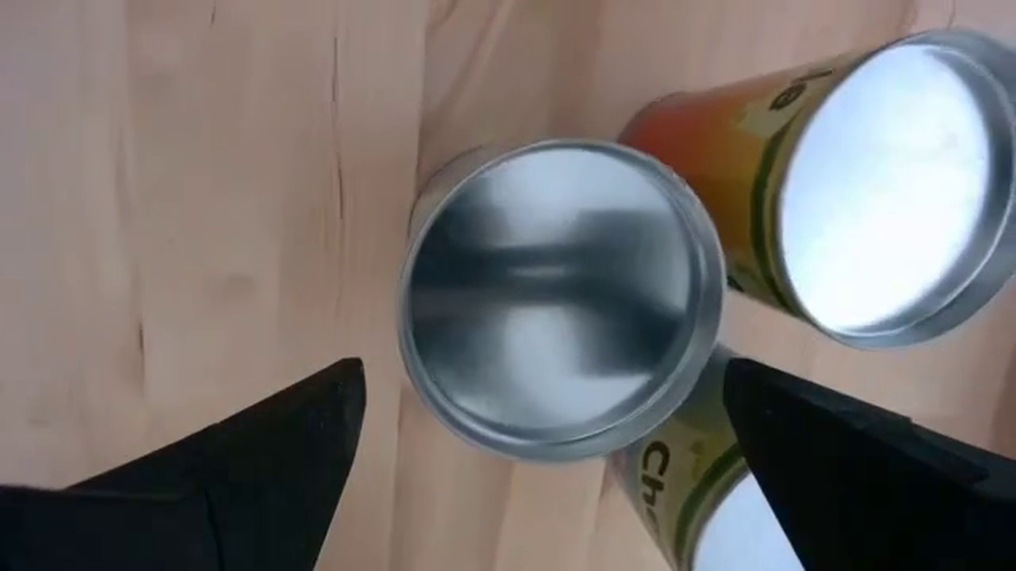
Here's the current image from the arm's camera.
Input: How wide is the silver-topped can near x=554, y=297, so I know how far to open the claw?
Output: 0.066 metres.
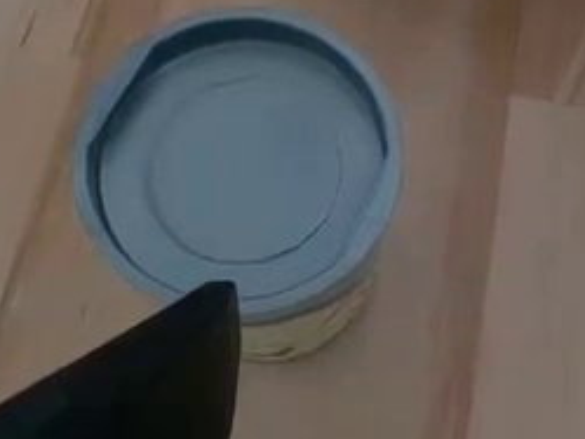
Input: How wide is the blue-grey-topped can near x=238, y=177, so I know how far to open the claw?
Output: 0.065 metres.
